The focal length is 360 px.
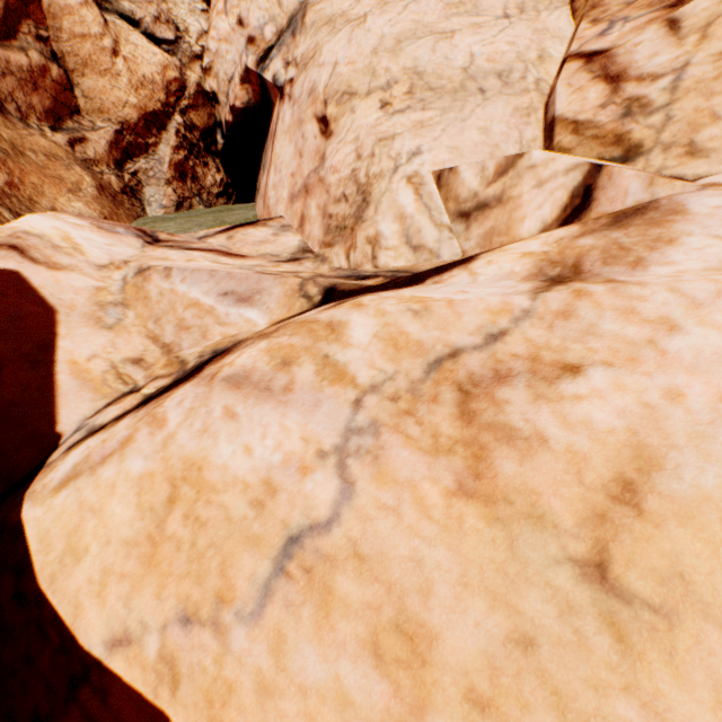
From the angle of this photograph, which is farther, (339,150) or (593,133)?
(339,150)

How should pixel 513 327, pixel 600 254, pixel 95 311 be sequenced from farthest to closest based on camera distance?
pixel 95 311 > pixel 600 254 > pixel 513 327

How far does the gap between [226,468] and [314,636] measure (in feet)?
5.05

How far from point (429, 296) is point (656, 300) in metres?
2.03

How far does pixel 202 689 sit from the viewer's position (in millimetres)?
2443

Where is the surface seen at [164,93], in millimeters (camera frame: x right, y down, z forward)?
(-7392, -10060, 13555)

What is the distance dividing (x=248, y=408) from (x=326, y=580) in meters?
1.78

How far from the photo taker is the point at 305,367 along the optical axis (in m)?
3.84

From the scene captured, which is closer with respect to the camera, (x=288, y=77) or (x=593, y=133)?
(x=593, y=133)

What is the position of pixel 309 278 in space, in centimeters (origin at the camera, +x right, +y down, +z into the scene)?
(-88, -142, 617)

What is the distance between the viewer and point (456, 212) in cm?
620

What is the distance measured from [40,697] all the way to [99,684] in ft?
1.85

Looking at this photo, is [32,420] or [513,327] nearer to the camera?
[513,327]

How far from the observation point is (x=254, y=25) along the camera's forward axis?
1169cm

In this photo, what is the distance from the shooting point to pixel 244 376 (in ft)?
13.0

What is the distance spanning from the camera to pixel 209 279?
6.51 metres

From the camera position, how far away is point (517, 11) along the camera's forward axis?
902 cm

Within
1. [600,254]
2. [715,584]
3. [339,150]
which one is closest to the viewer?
[715,584]

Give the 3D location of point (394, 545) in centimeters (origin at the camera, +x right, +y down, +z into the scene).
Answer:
(24, 131, 256)

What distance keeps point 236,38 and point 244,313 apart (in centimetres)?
1294

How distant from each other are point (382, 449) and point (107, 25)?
1697 cm

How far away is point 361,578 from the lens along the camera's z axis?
248 cm

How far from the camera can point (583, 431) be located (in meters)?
2.57
